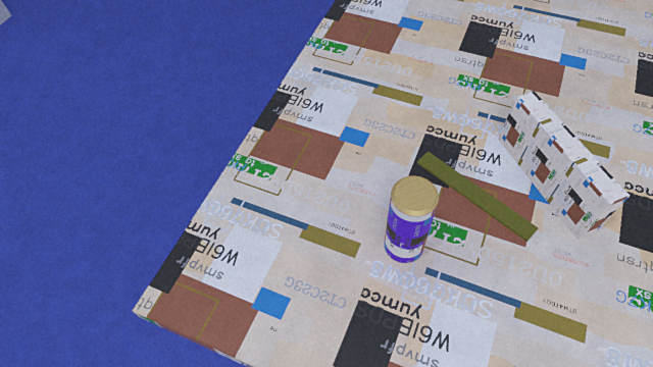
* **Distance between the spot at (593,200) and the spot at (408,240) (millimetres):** 233 millimeters
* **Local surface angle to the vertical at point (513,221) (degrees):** 89°
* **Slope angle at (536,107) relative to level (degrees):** 0°
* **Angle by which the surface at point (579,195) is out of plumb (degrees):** 0°
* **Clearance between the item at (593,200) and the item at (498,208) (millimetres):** 39 millimeters
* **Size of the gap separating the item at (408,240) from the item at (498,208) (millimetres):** 93 millimeters
